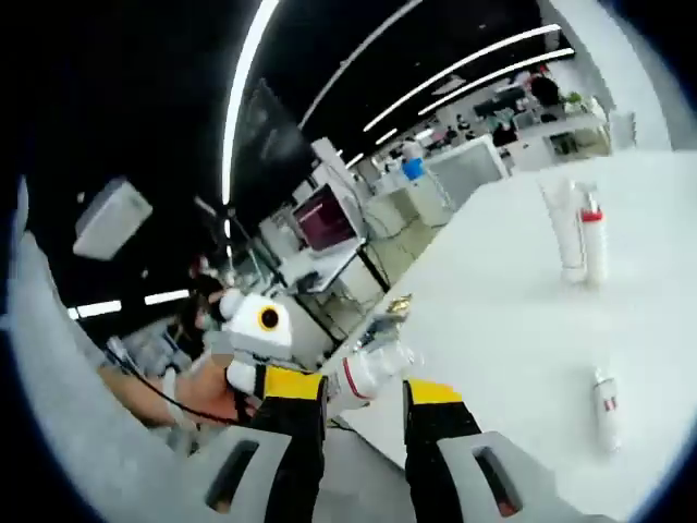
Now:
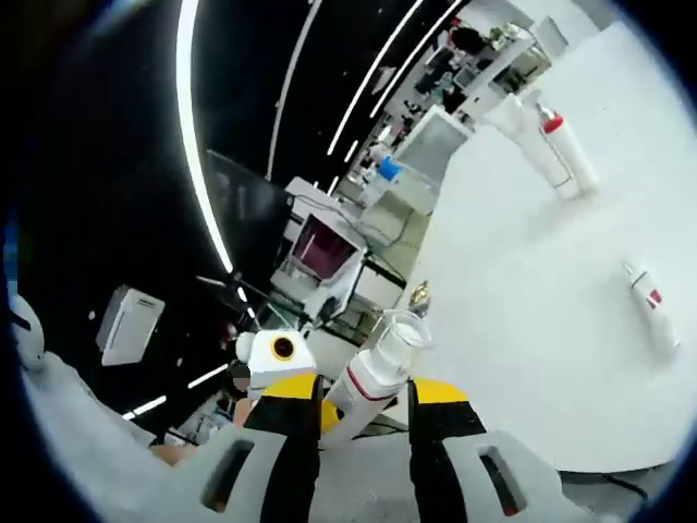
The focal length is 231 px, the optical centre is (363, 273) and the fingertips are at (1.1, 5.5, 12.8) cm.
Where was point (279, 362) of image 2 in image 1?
[262, 331]
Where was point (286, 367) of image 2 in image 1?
[267, 338]
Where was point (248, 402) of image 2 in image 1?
[220, 359]
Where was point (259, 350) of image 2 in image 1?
[247, 314]
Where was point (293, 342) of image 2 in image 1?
[279, 316]
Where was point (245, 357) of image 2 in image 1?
[229, 313]
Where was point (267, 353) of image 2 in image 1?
[253, 319]
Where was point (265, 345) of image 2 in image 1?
[253, 312]
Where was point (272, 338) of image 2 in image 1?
[262, 306]
